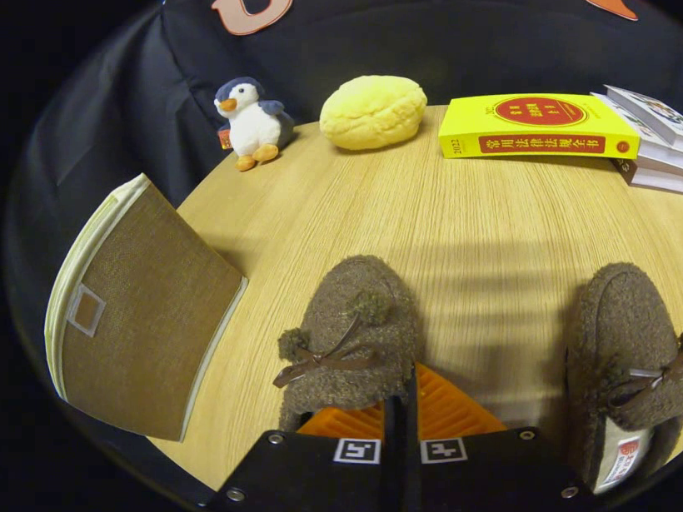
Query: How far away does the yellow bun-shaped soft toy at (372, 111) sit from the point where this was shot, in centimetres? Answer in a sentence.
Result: The yellow bun-shaped soft toy at (372, 111) is at a depth of 32.7cm.
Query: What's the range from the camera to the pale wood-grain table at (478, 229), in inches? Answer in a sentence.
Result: Measured from the camera, the pale wood-grain table at (478, 229) is 9.3in away.
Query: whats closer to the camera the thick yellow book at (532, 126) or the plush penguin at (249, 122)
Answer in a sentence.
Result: Between the thick yellow book at (532, 126) and the plush penguin at (249, 122), the lens is nearest to the thick yellow book.
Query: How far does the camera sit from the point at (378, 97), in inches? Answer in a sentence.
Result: The point at (378, 97) is at a depth of 12.5in.
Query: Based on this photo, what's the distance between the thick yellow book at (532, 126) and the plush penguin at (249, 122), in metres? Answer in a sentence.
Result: The distance from the thick yellow book at (532, 126) to the plush penguin at (249, 122) is 0.485m.
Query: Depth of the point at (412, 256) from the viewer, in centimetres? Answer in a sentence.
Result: From the lens, the point at (412, 256) is about 24.7cm away.
